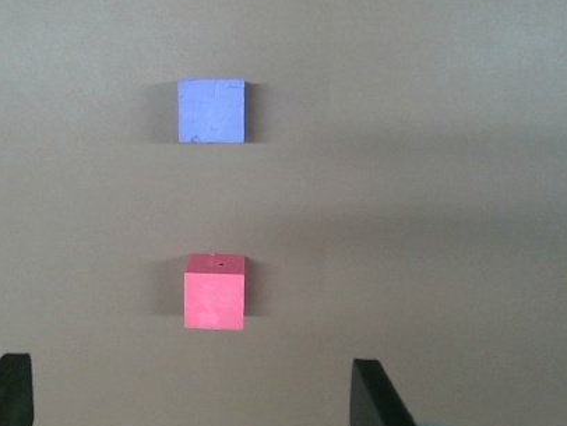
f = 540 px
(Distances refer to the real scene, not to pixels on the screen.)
A straight line from the spot at pixel (560, 85) to the spot at pixel (77, 92) would be 19.6 in long.
Measured from the camera, the spot at pixel (482, 379) is 25.5 in away.
The photo places the spot at pixel (221, 32) at a depth of 21.1 in.
Measured from the camera, the spot at pixel (208, 382) is 24.6 in away.
The estimated depth of the spot at pixel (436, 291) from the camera is 24.3 in.
The direct distance between the spot at pixel (208, 382) and the spot at pixel (221, 32) works out to 15.2 in.
The straight-line distance between the spot at pixel (482, 379) and the spot at pixel (474, 239) is 6.5 in.
Looking through the camera, the spot at pixel (77, 92) is about 21.2 in away.
